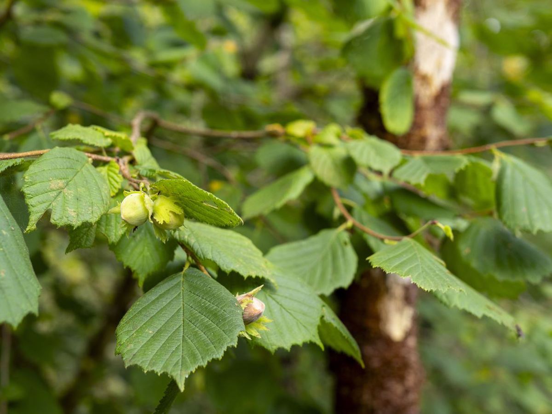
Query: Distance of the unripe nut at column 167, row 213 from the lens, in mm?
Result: 332mm
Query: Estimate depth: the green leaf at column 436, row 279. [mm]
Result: 352mm
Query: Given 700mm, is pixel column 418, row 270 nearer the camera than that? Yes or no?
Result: yes
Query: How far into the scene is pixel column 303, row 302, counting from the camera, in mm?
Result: 378mm
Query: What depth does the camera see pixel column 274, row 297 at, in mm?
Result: 374mm
